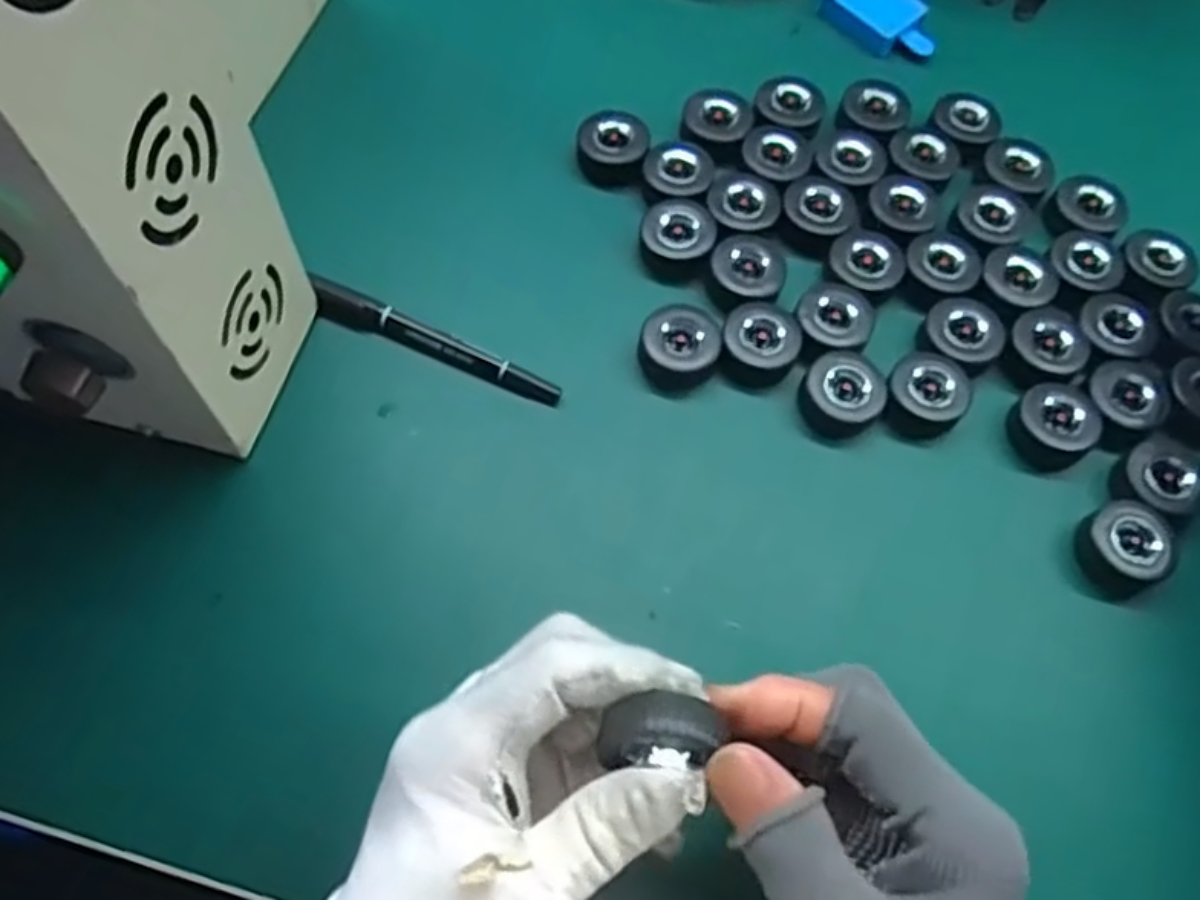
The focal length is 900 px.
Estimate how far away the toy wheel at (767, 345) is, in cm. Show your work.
Opposite edges: (761, 302), (761, 387)
True size ≈ 4.1 cm
Size in pixels = 387 - 302 = 85 px
Depth = focal length · true size / size in pixels = 900 · 4.1 / 85 = 43.4 cm
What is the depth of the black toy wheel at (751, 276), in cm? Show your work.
Opposite edges: (707, 272), (786, 272)
True size ≈ 3.9 cm
Size in pixels = 786 - 707 = 79 px
Depth = focal length · true size / size in pixels = 900 · 3.9 / 79 = 44.4 cm
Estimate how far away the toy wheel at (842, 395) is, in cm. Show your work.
Opposite edges: (798, 395), (886, 395)
True size ≈ 4.1 cm
Size in pixels = 886 - 798 = 88 px
Depth = focal length · true size / size in pixels = 900 · 4.1 / 88 = 41.9 cm
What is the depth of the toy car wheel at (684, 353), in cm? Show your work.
Opposite edges: (679, 304), (679, 392)
True size ≈ 4.2 cm
Size in pixels = 392 - 304 = 88 px
Depth = focal length · true size / size in pixels = 900 · 4.2 / 88 = 43.0 cm
